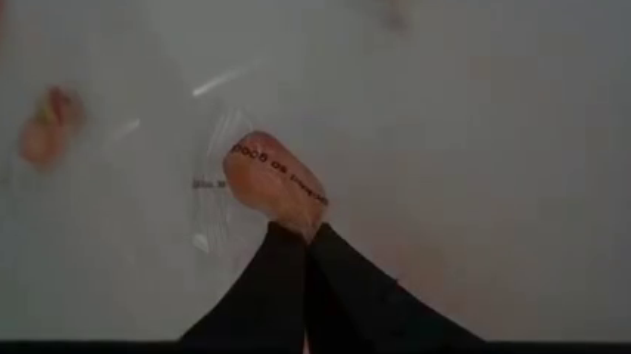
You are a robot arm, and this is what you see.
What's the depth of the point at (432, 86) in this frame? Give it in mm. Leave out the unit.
264
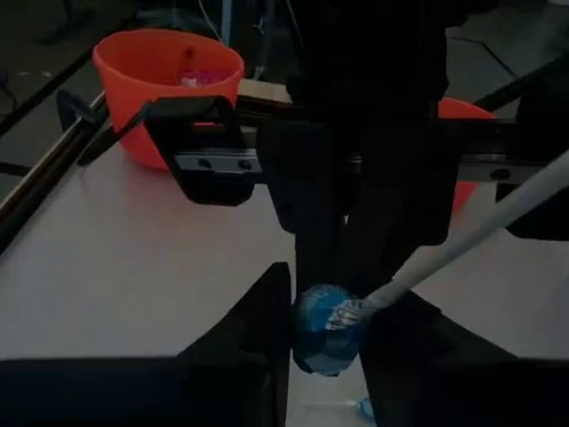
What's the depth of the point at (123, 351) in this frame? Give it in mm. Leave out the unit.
331
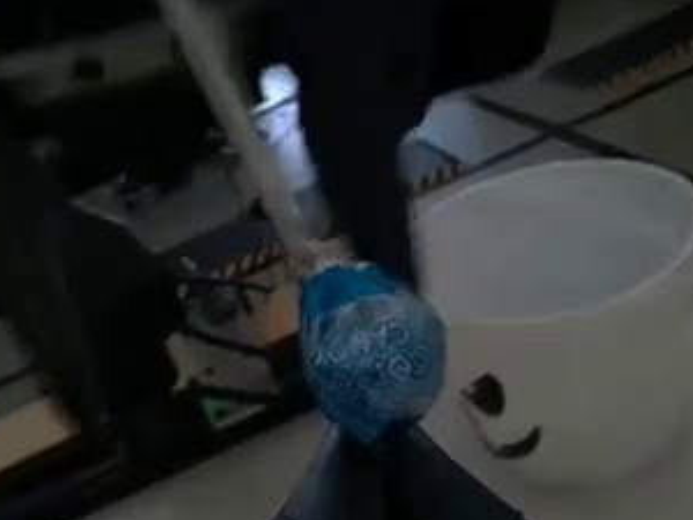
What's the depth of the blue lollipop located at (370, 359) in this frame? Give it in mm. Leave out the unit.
93
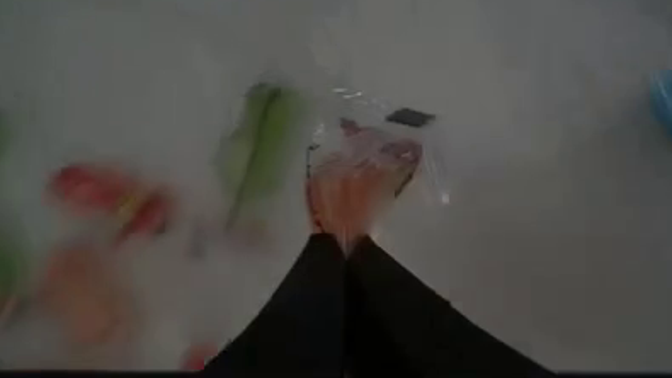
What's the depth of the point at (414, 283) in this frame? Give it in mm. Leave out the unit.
84
